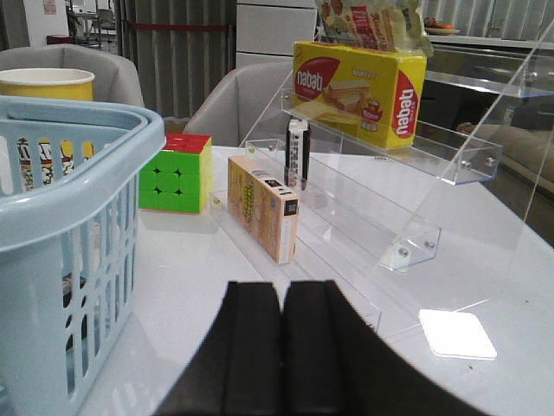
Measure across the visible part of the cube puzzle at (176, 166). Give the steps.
True size ≈ 11.4 cm
Endpoints: (175, 211), (177, 134)
Size in pixels = √((177 − 175)² + (211 − 134)²) = 77 px
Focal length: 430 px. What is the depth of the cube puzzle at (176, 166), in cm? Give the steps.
Distance from the camera = focal length × true size ÷ size in pixels = 430 × 11.4 ÷ 77 = 63.7 cm
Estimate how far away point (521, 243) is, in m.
0.583
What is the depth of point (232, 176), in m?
0.572
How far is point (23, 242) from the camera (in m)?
0.186
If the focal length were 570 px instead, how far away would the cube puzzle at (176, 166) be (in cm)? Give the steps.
Distance from the camera = focal length × true size ÷ size in pixels = 570 × 11.4 ÷ 77 = 84.4 cm
